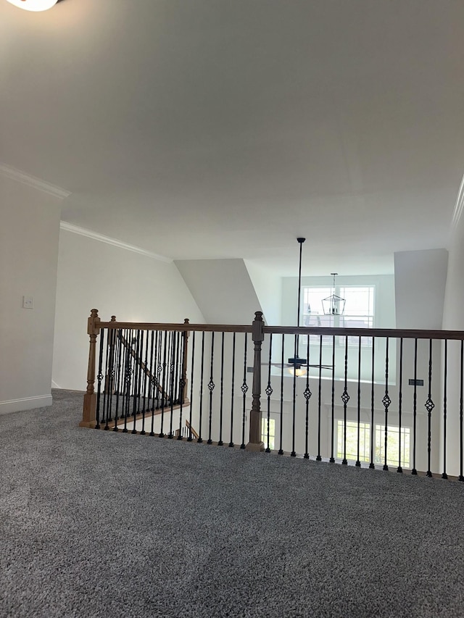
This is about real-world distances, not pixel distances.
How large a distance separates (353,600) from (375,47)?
2440 mm

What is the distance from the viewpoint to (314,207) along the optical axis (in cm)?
477

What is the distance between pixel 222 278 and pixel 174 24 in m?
6.70

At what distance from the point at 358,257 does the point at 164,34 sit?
611cm

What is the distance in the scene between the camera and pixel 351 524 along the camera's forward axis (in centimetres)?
197

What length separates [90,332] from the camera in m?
3.82

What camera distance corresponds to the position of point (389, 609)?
1.38 meters

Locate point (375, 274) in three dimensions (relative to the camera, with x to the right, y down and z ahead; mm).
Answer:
(3319, -790, 9523)

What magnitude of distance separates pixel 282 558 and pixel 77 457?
1789mm

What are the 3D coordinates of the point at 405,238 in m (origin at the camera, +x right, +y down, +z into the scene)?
(2.54, -1.03, 6.02)

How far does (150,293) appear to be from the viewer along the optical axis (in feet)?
26.2

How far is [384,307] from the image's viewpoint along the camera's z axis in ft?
30.8

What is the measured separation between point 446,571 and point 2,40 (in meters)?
3.24

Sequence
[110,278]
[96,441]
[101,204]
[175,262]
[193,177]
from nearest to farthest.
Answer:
[96,441] < [193,177] < [101,204] < [110,278] < [175,262]

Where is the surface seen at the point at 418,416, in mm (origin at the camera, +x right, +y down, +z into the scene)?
(3865, 2237, 8508)

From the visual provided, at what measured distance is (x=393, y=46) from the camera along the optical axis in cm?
206

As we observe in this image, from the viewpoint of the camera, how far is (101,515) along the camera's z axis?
6.58 feet

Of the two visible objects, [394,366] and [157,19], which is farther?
[394,366]

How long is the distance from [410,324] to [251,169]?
226 inches

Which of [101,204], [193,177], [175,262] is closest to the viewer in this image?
[193,177]

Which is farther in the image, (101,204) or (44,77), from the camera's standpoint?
(101,204)

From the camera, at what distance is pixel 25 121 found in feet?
9.86

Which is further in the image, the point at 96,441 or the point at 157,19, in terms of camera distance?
the point at 96,441
